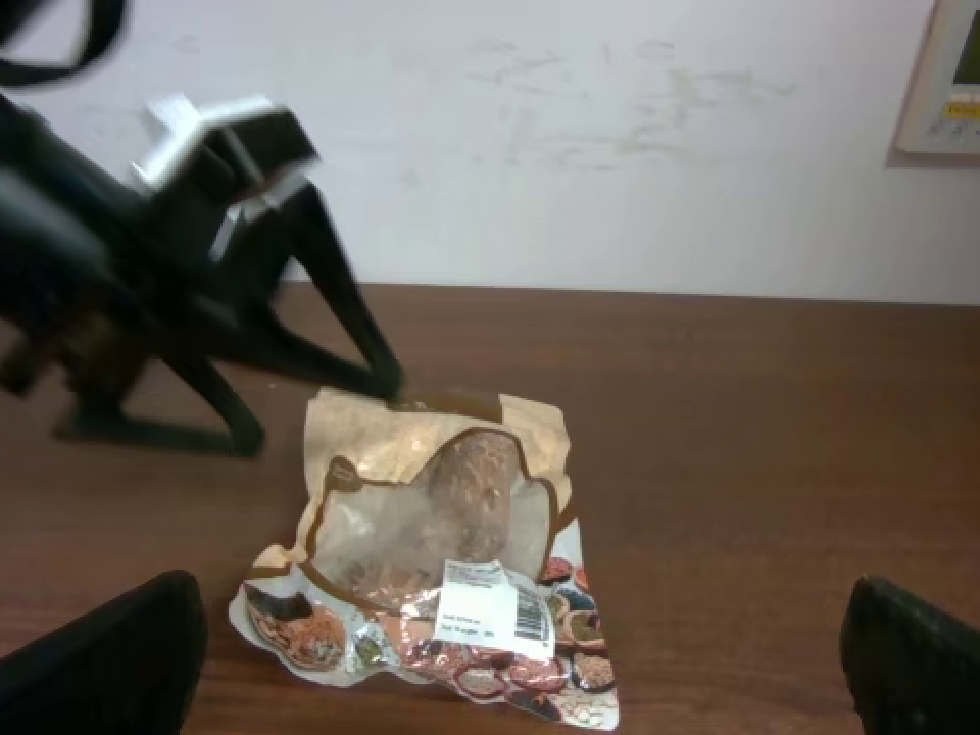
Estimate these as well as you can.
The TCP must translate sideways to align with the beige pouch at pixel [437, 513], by 0.040 metres to the left.
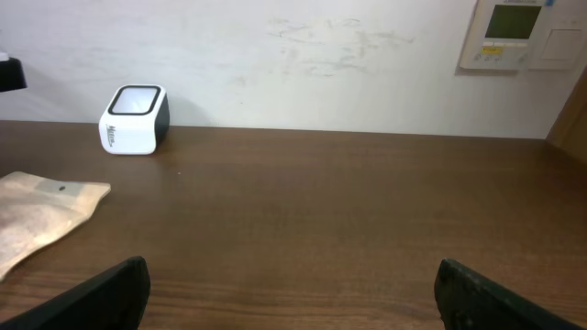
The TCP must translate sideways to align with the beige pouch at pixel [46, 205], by 0.316 metres to the left.
